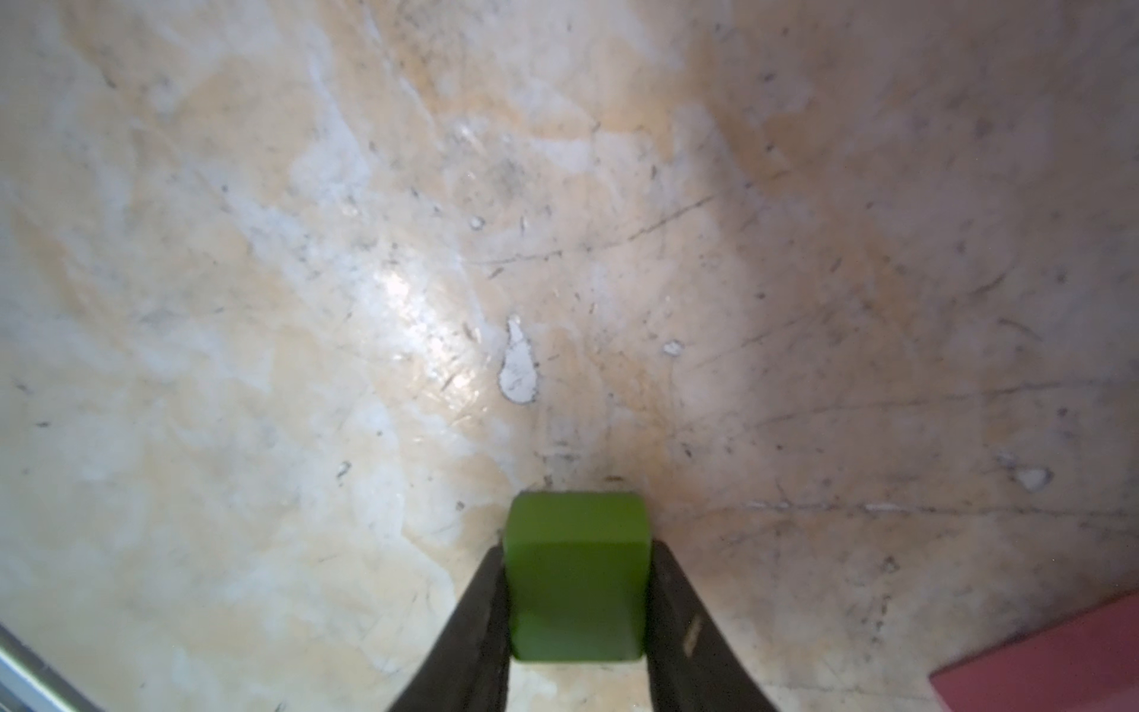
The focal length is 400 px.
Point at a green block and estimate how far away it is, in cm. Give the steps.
Location: (575, 537)
Edges: (506, 577), (648, 577)
Span in pixels = 648 − 506 = 142 px
Physical span ≈ 3.0 cm
Distance from the camera = focal length × physical span / span in pixels = 400 × 3.0 / 142 = 8.5 cm
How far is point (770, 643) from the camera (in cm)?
10.4
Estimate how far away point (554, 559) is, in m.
0.083
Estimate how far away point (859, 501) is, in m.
0.093
